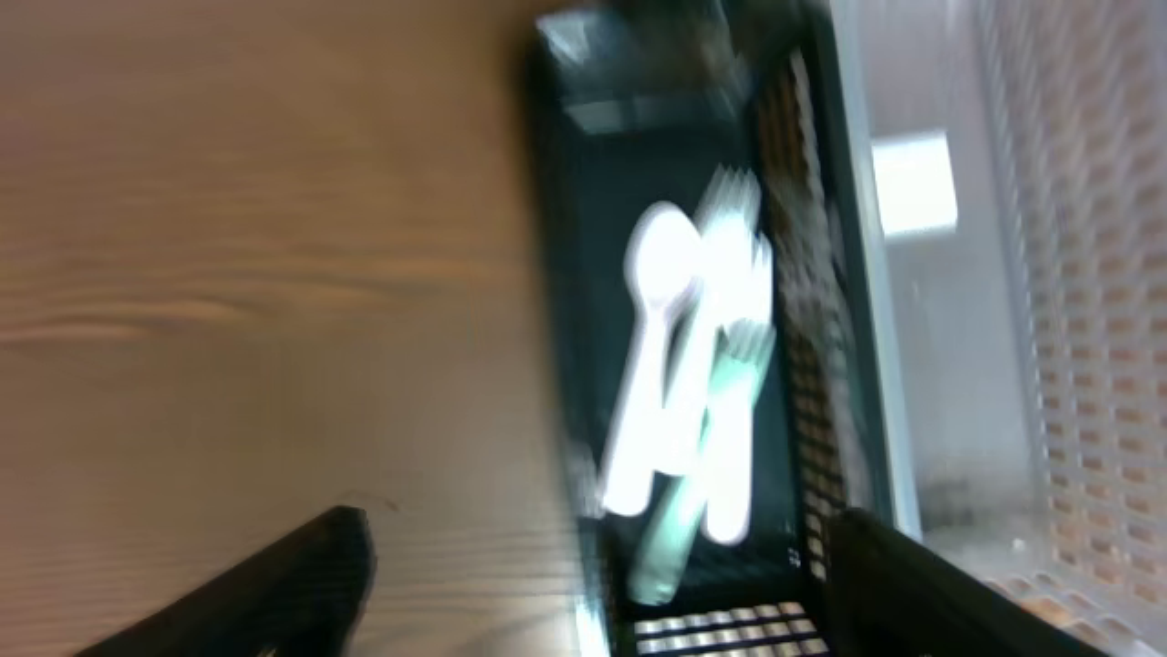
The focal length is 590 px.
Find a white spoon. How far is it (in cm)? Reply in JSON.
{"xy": [662, 256], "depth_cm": 30.9}
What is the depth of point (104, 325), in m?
0.32
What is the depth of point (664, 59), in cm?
27.6
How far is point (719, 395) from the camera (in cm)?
31.1
